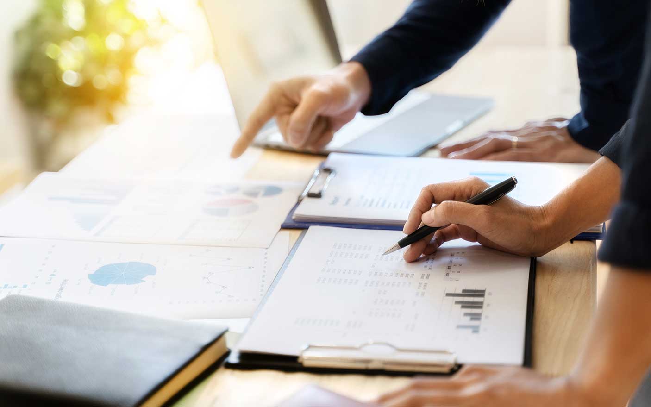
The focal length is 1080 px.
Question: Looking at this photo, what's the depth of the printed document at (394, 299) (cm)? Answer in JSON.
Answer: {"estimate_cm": 85.4}

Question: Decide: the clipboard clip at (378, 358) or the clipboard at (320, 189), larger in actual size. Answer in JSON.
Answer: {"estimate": "clipboard"}

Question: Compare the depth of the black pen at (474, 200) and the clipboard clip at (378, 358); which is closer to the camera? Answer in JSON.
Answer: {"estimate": "clipboard clip"}

